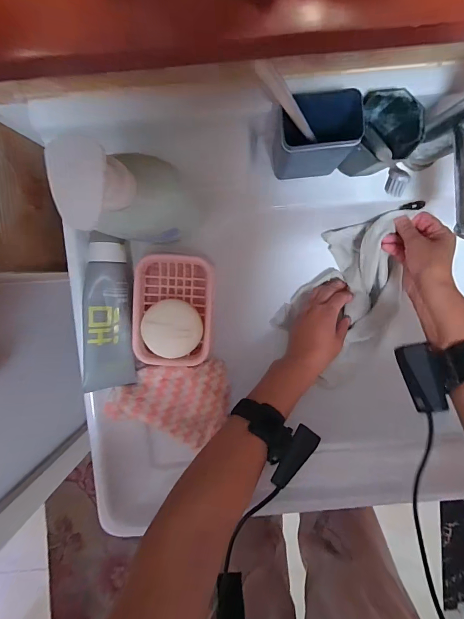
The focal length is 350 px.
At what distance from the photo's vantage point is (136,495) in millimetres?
420

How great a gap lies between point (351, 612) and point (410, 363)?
0.36m

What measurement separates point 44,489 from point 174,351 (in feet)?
1.64

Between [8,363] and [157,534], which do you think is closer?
[157,534]

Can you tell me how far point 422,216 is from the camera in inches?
16.84

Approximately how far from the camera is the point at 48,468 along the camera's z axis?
700 millimetres

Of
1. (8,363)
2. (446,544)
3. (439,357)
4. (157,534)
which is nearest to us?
(157,534)

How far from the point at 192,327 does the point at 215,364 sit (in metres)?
0.07

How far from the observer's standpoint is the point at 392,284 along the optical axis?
19.03 inches

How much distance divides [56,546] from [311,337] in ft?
4.21

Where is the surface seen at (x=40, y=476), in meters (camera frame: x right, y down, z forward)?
(-0.344, 0.299, 0.674)

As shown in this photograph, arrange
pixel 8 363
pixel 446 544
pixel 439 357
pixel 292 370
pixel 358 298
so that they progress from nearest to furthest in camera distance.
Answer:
1. pixel 439 357
2. pixel 292 370
3. pixel 358 298
4. pixel 8 363
5. pixel 446 544

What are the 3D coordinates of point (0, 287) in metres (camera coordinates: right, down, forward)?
(-0.365, -0.037, 0.581)

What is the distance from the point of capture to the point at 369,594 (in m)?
0.51

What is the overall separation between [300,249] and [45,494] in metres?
0.64

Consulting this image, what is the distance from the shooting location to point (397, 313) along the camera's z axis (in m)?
0.49

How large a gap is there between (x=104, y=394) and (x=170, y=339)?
0.11 m

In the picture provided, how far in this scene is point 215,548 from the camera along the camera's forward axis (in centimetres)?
32.2

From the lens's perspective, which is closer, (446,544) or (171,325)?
(171,325)

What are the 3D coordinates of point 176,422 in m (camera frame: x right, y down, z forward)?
(-0.065, 0.132, 0.428)

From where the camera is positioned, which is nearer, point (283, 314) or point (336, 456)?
point (336, 456)

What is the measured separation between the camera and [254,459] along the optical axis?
14.62 inches

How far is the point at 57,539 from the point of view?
1.25 m
